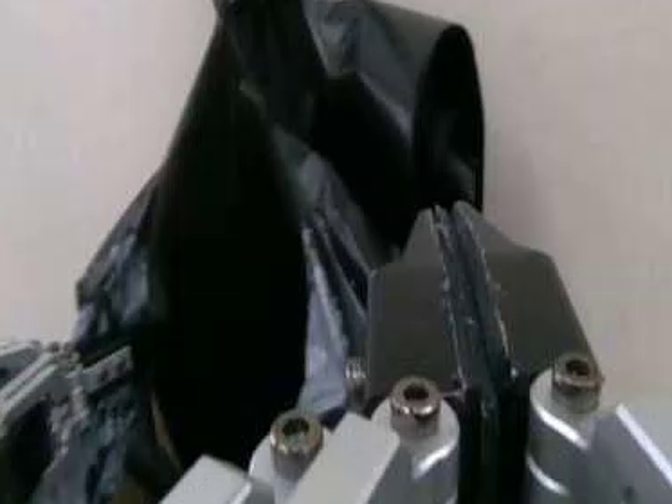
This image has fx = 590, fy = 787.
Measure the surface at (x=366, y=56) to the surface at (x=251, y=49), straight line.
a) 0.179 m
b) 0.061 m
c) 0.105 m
c
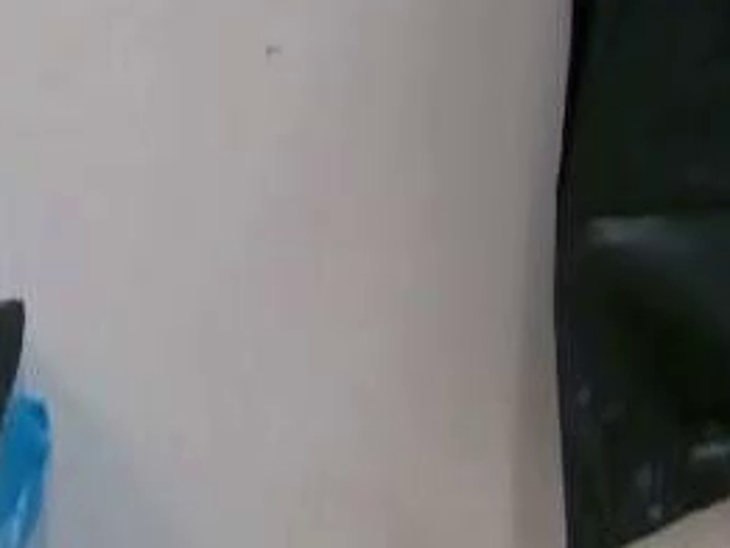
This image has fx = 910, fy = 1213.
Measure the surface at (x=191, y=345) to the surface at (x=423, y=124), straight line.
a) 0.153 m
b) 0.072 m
a
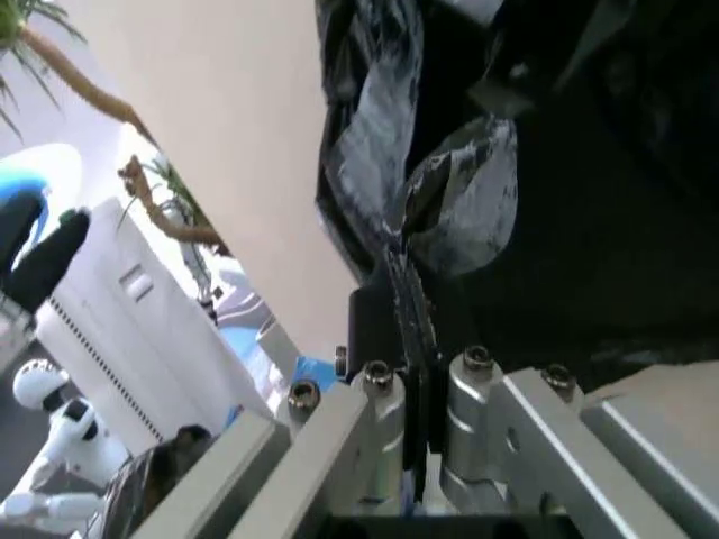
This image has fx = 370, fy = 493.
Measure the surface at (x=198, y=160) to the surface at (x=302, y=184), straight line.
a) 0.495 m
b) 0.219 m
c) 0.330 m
b
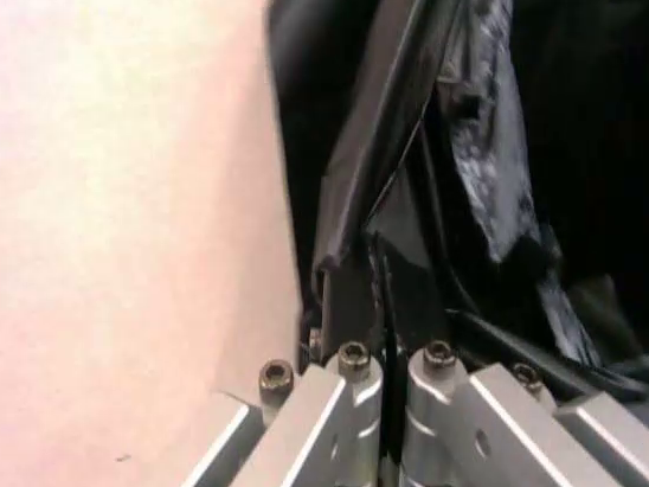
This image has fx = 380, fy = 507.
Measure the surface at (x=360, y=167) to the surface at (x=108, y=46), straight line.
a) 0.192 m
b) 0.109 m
b
